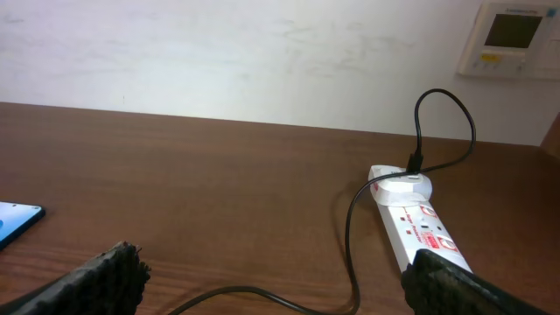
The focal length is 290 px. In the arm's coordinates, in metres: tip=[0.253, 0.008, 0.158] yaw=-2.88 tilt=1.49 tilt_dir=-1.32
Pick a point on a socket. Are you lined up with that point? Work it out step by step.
Socket: at (423, 229)
Going straight down, the gripper lands: below the picture
Offset right in the picture ≈ 0.176 m
Offset up in the picture ≈ 0.179 m
Picture right, in the arm's axes = (cos(yaw), sin(yaw)) = (cos(-2.88), sin(-2.88)) = (-0.966, -0.259)
Picture up, in the arm's axes = (-sin(yaw), cos(yaw)) = (0.259, -0.966)
Move = offset right · picture right + offset up · picture up = 0.176 · (-0.966, -0.259) + 0.179 · (0.259, -0.966) = (-0.124, -0.218) m
Goal = tip + move = (0.253, 0.008) + (-0.124, -0.218) = (0.129, -0.210) m
Length of the move = √((-0.124)² + (-0.218)²) = 0.251 m
Lined up (within 0.02 m)? 0.251 ≥ 0.02, so no
